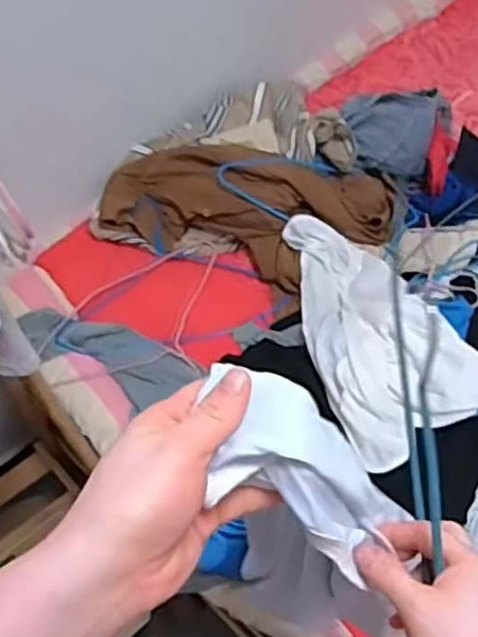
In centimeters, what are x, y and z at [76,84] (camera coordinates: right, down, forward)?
(-27.1, -39.4, 138.1)

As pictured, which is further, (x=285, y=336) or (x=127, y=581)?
(x=285, y=336)

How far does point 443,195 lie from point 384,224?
116 mm

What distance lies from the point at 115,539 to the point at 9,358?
48.6cm

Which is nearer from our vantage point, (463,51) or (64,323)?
(64,323)

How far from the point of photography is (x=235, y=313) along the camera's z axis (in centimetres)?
123.8

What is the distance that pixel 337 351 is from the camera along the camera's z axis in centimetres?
103.9

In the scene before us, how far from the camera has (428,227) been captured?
1283 millimetres

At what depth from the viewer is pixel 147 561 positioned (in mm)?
321

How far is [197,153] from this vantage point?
1.301 m

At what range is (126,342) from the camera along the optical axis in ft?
4.008

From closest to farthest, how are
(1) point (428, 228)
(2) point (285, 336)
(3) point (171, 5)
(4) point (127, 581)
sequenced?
(4) point (127, 581) < (2) point (285, 336) < (1) point (428, 228) < (3) point (171, 5)

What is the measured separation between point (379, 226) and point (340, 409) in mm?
408

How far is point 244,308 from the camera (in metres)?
1.243

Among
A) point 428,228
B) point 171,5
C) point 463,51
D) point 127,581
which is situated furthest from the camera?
point 463,51

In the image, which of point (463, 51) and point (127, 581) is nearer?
point (127, 581)

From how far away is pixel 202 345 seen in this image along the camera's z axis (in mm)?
1209

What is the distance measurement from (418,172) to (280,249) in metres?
0.282

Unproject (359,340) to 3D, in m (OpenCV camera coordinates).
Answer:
(0.175, 0.033, 1.035)

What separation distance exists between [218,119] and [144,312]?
371 millimetres

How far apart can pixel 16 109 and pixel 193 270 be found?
0.384 meters

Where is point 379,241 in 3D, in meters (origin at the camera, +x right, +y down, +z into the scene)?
(0.245, -0.130, 1.259)

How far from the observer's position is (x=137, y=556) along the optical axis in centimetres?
31.7
